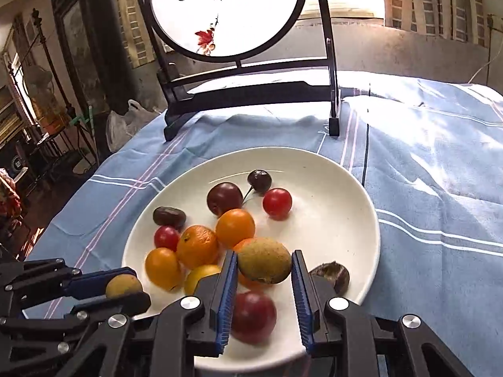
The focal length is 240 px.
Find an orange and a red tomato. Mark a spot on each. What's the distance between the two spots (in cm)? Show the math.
Orange: at (198, 247), depth ≈ 21.4 cm
Red tomato: at (278, 200), depth ≈ 24.6 cm
Gap in the image plane ≈ 8.5 cm
Depth gap = 24.6 - 21.4 = 3.2 cm
Straight-line distance = √(gap in the image plane² + depth gap²) = √(8.5² + 3.2²) = 9.1 cm
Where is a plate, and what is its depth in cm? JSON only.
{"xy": [333, 220], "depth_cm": 23.6}
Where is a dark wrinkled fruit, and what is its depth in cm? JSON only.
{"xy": [333, 272], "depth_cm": 17.5}
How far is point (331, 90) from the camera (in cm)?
36.7
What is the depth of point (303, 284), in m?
0.095
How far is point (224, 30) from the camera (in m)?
0.361
